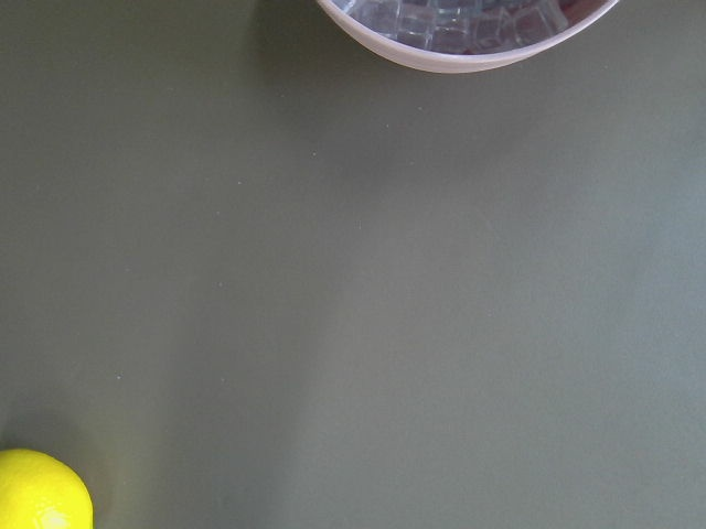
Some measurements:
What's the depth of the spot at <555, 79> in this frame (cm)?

Close to 33.5 cm.

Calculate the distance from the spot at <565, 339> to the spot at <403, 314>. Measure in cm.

About 10.9 cm.

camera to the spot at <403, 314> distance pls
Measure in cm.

It's roughly 34.2 cm from the lens.

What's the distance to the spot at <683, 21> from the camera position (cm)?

33.2 cm.

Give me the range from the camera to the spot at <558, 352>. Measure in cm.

Its depth is about 34.0 cm.

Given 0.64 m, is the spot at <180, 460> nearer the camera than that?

Yes

